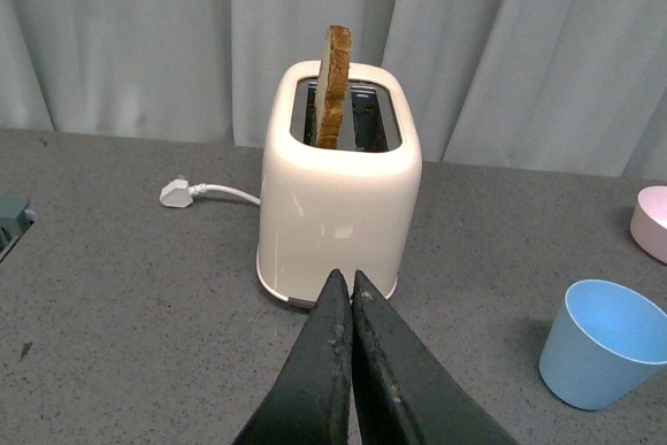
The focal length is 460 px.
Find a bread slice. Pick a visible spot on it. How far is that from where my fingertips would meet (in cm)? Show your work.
Where the fingertips would meet: at (344, 286), depth ≈ 10.2 cm
Bread slice: at (338, 41), depth ≈ 34.5 cm
Forward = object depth − fingertip depth = 34.5 − 10.2 = 24.3 cm
Right of the fingertips ≈ 2.0 cm
Down from the fingertips ≈ -14.0 cm
Distance = √(forward² + right² + down²) = √(24.3² + 2.0² + (-14.0)²) = 28.1 cm
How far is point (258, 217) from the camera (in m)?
0.541
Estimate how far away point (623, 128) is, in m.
0.625
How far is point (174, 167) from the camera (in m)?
0.623
